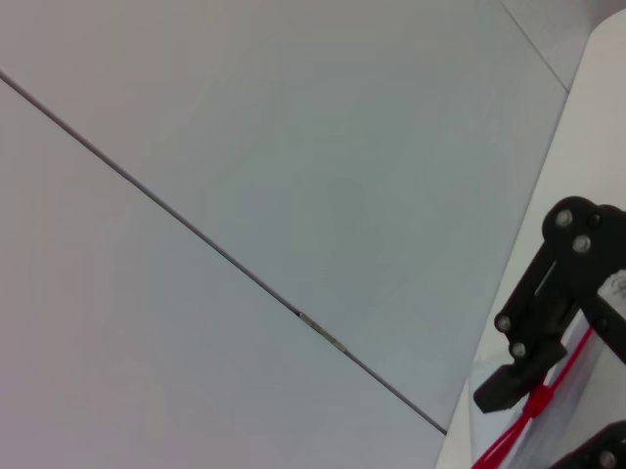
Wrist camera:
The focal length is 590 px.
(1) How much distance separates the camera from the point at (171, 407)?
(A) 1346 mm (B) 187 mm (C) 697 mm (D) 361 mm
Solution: (D) 361 mm
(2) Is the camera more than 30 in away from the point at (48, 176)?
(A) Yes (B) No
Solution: (B) No
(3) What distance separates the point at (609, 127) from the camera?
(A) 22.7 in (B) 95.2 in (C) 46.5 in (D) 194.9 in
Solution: (A) 22.7 in
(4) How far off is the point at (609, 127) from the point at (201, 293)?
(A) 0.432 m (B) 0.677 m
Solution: (A) 0.432 m
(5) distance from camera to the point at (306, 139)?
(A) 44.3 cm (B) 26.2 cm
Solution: (A) 44.3 cm
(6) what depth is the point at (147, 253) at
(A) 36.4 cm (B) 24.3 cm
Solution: (A) 36.4 cm
